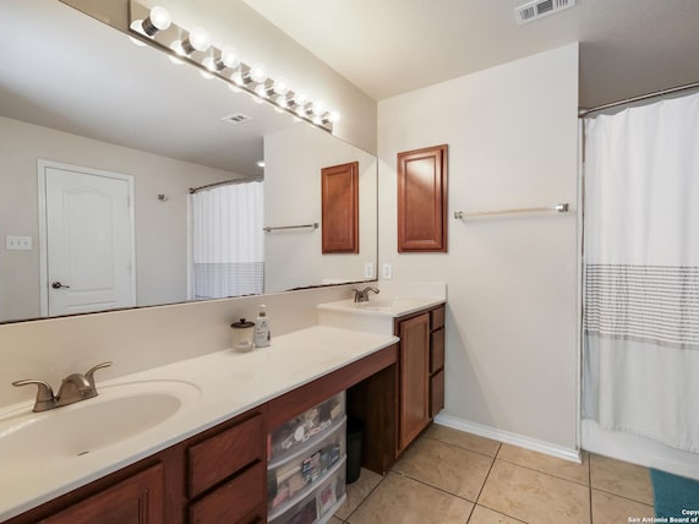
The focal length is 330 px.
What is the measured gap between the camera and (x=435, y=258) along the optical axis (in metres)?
2.38

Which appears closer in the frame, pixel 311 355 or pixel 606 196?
pixel 311 355

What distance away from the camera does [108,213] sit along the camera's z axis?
1152mm

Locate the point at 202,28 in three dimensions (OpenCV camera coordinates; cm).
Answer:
(-63, -100, 141)

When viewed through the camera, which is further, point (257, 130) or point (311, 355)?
point (257, 130)

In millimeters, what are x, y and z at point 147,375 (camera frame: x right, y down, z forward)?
(-732, 409, 1184)

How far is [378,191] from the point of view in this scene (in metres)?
2.61

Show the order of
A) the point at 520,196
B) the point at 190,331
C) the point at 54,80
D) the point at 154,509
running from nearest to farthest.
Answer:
the point at 154,509, the point at 54,80, the point at 190,331, the point at 520,196

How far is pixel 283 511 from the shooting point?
1248 mm

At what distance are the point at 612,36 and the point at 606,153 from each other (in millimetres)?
617

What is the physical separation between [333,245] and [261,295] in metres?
0.73

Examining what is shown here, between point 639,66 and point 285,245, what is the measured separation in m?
2.50

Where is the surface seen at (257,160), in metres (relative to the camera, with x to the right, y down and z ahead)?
(-0.48, -0.53, 1.73)

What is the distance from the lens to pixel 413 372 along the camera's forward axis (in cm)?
192

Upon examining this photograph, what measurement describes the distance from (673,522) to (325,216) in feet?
7.49

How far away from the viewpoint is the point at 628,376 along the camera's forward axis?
191 cm

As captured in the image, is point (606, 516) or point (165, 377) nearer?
point (165, 377)

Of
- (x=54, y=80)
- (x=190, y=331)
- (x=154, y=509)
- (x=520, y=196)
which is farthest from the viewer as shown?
(x=520, y=196)

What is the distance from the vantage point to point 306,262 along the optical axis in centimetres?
205

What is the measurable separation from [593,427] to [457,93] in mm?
2280

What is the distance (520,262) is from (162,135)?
2.04m

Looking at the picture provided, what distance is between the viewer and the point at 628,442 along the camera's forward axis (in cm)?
195

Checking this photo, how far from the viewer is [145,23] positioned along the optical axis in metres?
1.19
